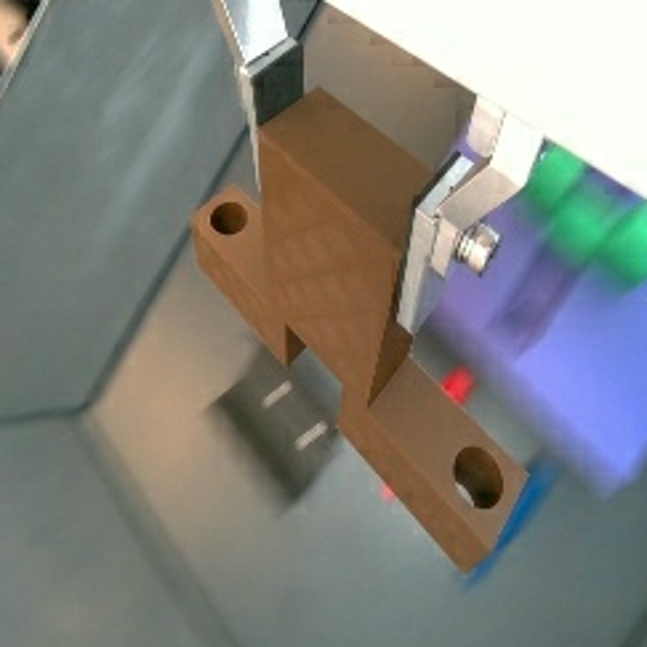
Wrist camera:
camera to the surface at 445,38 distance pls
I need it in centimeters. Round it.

7

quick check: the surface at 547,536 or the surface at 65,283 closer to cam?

surface at 547,536

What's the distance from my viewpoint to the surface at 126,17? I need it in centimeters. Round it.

43

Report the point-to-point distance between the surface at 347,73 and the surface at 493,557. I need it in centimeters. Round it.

41

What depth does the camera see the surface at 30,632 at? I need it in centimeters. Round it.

41

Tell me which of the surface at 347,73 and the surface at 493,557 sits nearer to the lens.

surface at 493,557

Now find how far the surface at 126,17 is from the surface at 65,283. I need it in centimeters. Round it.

23

